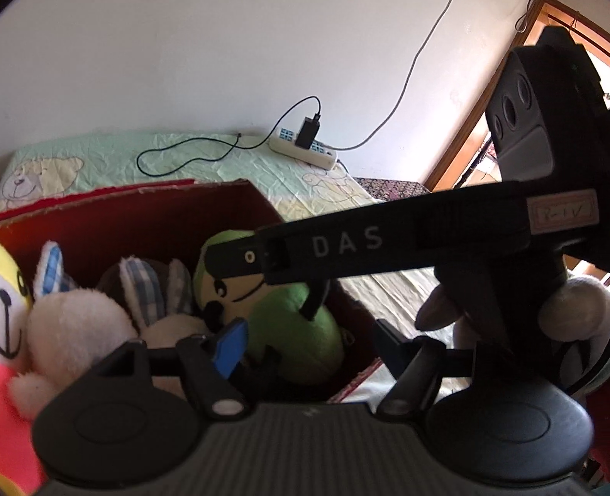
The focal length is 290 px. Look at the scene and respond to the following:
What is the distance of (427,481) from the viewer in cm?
3.5

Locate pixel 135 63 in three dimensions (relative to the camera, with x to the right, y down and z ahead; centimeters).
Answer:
(-31.4, -34.0, 37.8)

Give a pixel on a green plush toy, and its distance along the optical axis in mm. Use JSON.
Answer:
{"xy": [289, 321], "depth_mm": 174}

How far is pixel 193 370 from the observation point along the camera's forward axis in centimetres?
7.6

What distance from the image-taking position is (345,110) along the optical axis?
783mm

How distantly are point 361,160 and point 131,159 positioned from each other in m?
0.80

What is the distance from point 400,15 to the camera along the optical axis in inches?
22.95

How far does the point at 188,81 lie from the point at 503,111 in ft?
1.87

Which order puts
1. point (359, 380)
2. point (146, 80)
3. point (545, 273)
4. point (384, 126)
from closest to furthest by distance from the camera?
point (545, 273), point (359, 380), point (146, 80), point (384, 126)

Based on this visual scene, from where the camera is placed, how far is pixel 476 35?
77.2 centimetres

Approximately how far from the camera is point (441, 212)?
6.3 centimetres

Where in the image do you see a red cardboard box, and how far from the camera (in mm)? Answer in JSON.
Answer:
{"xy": [158, 217], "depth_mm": 210}

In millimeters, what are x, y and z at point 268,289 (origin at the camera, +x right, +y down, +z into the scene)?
(-24, 26, 182)

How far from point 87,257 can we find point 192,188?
0.343 feet

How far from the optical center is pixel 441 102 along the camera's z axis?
1008 millimetres

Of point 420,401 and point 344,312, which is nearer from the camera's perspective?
point 420,401

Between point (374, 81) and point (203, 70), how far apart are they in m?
0.52

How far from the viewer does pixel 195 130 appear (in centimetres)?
57.2

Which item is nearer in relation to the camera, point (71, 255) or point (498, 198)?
point (498, 198)
